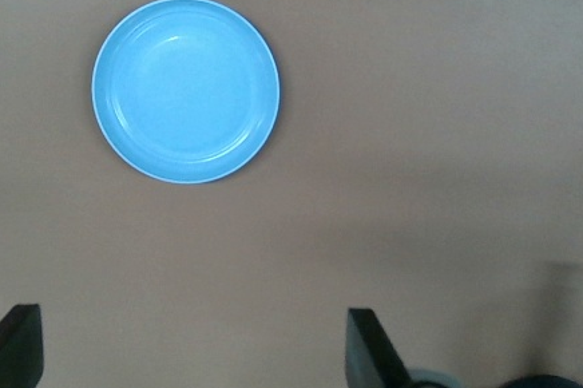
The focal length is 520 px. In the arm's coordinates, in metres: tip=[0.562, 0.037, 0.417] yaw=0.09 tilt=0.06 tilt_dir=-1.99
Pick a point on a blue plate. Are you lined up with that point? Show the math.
Blue plate: pixel (186, 88)
Where the gripper would land: (230, 124)
Error right in the picture ≈ -0.048 m
Error up in the picture ≈ 0.039 m
Picture right, in the arm's axes = (cos(yaw), sin(yaw)) = (cos(0.09), sin(0.09)) = (0.996, 0.090)
Picture up, in the arm's axes = (-sin(yaw), cos(yaw)) = (-0.090, 0.996)
Move = error right × picture right + error up × picture up = -0.048 × (0.996, 0.090) + 0.039 × (-0.090, 0.996) = (-0.051, 0.035) m
Goal = tip + move = (0.562, 0.037) + (-0.051, 0.035) = (0.511, 0.072) m
Length of the move = √((-0.051)² + 0.035²) = 0.062 m
Lined up (within 0.02 m)? 0.062 ≥ 0.02, so no
